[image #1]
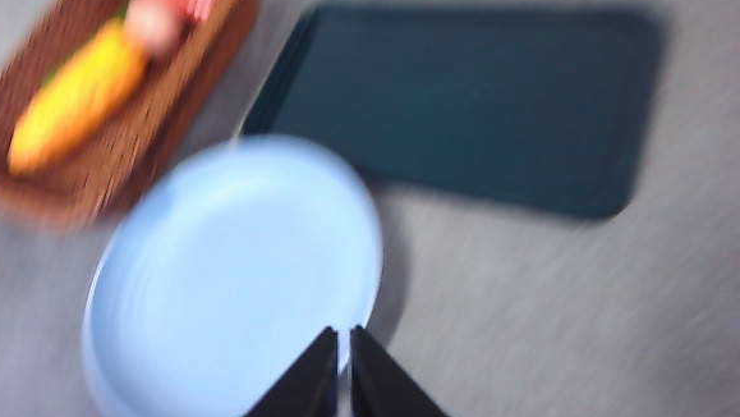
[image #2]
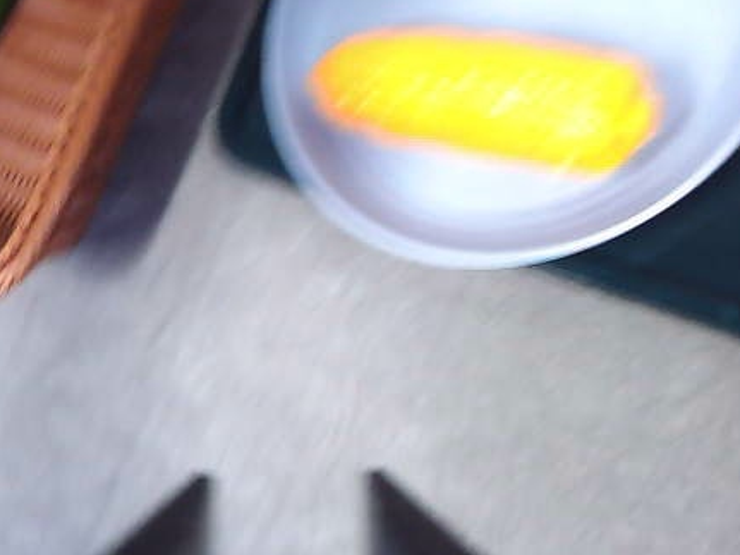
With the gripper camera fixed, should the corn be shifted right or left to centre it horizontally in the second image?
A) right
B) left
B
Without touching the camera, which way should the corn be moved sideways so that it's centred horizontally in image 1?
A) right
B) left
A
